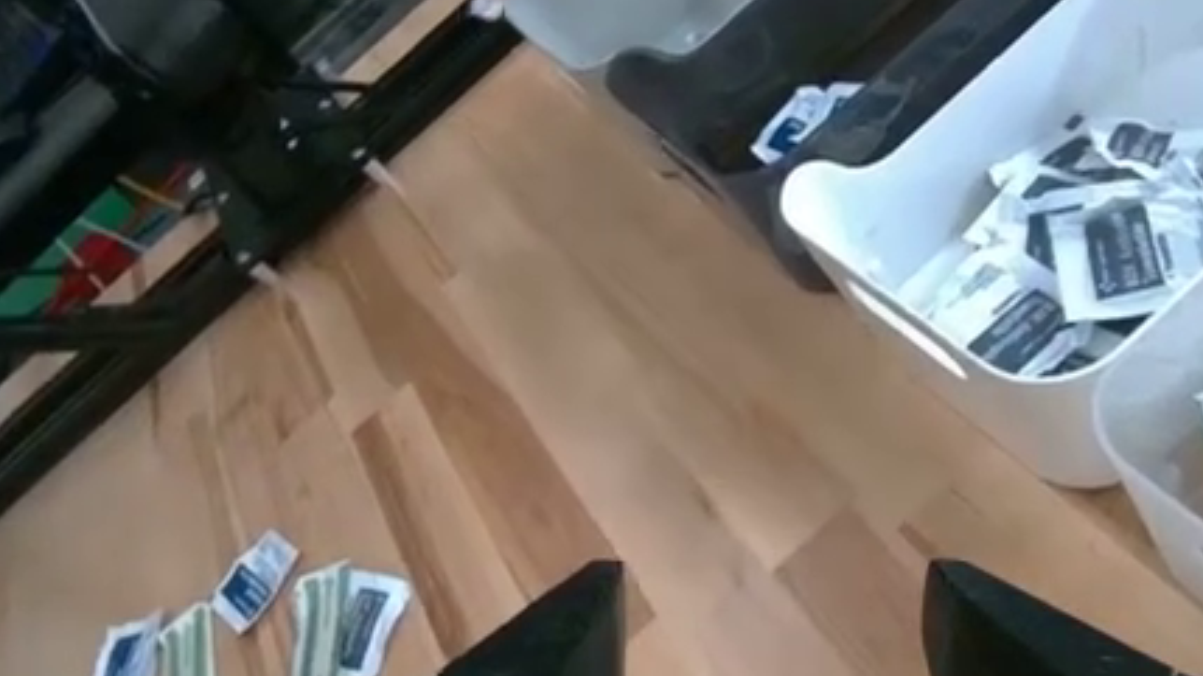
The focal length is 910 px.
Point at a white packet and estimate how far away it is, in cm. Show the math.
Location: (256, 576)
Edge pixels: (225, 620), (285, 539)
Size in pixels = sqrt((285 - 225)^2 + (620 - 539)^2) = 101 px
Physical size ≈ 5.0 cm
Depth = focal length * physical size / size in pixels = 910 * 5.0 / 101 = 45.0 cm
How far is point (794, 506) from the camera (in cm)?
34.5
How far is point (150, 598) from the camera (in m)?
0.513
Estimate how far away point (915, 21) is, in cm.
45.3
